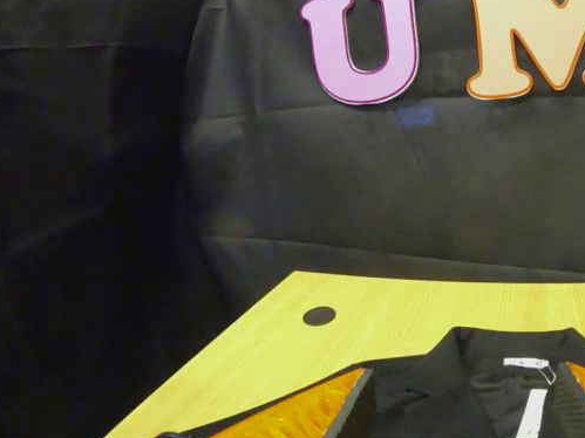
Question: Find the distance between the point at (526, 383) and the camera. I need it in inches. Return JSON.
Answer: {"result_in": 12.7}

Question: How far is the point at (191, 76) from me, looking through this camera in inches? Return JSON.
Answer: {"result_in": 38.2}

Question: Estimate the camera's range to the point at (544, 296). I need it in inches. Return JSON.
Answer: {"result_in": 19.0}

Question: Please report the distance between the lens and the point at (163, 118). I need it in inches. Return JSON.
Answer: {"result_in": 38.4}

Question: Order the point at (549, 353) and the point at (169, 339) by distance to the camera: which is closest? Return JSON.
Answer: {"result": "point at (549, 353)"}

